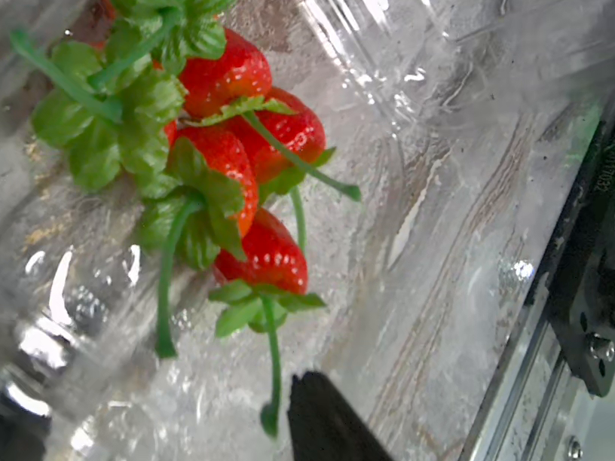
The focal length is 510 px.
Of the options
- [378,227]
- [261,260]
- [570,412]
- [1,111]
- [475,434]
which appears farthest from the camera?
[570,412]

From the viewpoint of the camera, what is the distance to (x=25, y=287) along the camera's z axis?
0.10 meters

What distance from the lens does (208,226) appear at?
0.12m

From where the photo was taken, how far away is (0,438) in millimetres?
75

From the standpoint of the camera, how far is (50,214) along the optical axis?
10.4 cm

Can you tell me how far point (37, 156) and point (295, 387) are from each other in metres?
0.07

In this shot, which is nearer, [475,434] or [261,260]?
[261,260]

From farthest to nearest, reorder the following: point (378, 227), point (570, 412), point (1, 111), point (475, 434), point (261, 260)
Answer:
point (570, 412), point (475, 434), point (378, 227), point (261, 260), point (1, 111)

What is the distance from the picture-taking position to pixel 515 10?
25.4cm

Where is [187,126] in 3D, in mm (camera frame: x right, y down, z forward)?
(-27, -22, 110)

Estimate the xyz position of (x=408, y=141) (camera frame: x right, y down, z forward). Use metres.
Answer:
(0.036, -0.032, 0.202)

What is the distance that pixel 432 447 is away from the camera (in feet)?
0.78

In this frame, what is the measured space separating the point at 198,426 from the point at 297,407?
5.3cm

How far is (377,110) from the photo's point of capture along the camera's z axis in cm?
18.6

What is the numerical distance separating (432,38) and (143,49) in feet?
0.48

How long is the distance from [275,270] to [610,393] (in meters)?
0.30

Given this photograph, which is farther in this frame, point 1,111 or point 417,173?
point 417,173

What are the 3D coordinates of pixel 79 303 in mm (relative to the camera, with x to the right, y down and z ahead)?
(-53, 16, 113)

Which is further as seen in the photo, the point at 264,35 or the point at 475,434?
the point at 475,434

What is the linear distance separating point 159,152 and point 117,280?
3.6cm

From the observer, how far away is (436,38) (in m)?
0.21

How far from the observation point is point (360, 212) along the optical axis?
0.19 metres

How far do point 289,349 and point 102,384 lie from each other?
63 mm
